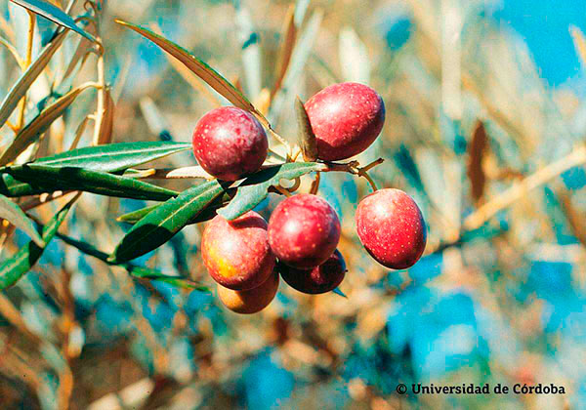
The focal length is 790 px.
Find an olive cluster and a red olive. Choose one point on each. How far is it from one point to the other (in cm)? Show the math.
Olive cluster: pixel (300, 214), depth: about 18.8 cm
Red olive: pixel (345, 119), depth: about 20.1 cm
Difference across the image: about 2.7 cm
Depth difference = 20.1 - 18.8 = 1.3 cm
Distance = sqrt(difference across the image^2 + depth difference^2) = sqrt(2.7^2 + 1.3^2) = 3.0 cm
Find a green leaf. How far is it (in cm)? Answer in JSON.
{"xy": [114, 156], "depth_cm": 20.3}
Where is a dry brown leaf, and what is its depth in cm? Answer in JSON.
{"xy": [477, 161], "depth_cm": 33.6}
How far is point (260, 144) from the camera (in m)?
0.191
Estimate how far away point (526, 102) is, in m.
0.444
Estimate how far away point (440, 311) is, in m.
0.438
